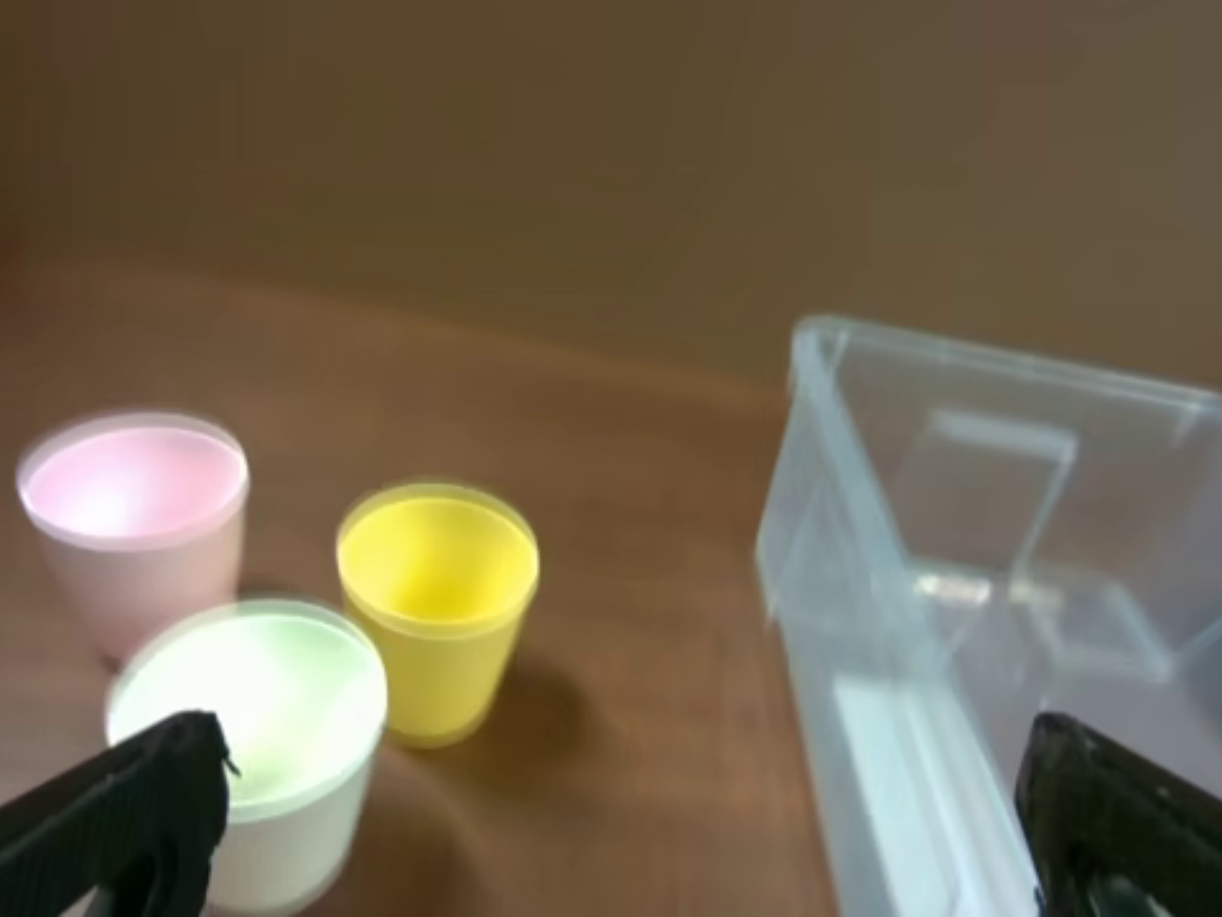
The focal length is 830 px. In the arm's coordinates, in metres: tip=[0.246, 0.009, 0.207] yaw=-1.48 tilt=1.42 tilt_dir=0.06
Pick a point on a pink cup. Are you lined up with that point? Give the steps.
Pink cup: pixel (131, 480)
Spot straight below the gripper: below the image
Offset right in the image ~ -0.176 m
Offset up in the image ~ 0.212 m
Image right, in the arm's axes = (cos(yaw), sin(yaw)) = (cos(-1.48), sin(-1.48)) = (0.091, -0.996)
Image up, in the arm's axes = (-sin(yaw), cos(yaw)) = (0.996, 0.091)
Move = offset right * image right + offset up * image up = -0.176 * (0.091, -0.996) + 0.212 * (0.996, 0.091) = (0.195, 0.195) m
New position = tip + move = (0.246, 0.009) + (0.195, 0.195) = (0.441, 0.204) m
Distance to move = sqrt(0.195**2 + 0.195**2) = 0.276 m
Lined up (within 0.02 m)? 0.276 >= 0.02, so no
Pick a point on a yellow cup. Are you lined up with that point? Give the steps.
Yellow cup: pixel (436, 543)
Spot straight below the gripper: below the image
Offset right in the image ~ -0.049 m
Offset up in the image ~ 0.212 m
Image right, in the arm's axes = (cos(yaw), sin(yaw)) = (cos(-1.48), sin(-1.48)) = (0.091, -0.996)
Image up, in the arm's axes = (-sin(yaw), cos(yaw)) = (0.996, 0.091)
Move = offset right * image right + offset up * image up = -0.049 * (0.091, -0.996) + 0.212 * (0.996, 0.091) = (0.207, 0.068) m
New position = tip + move = (0.246, 0.009) + (0.207, 0.068) = (0.453, 0.077) m
Distance to move = sqrt(0.207**2 + 0.068**2) = 0.218 m
Lined up (within 0.02 m)? 0.218 >= 0.02, so no
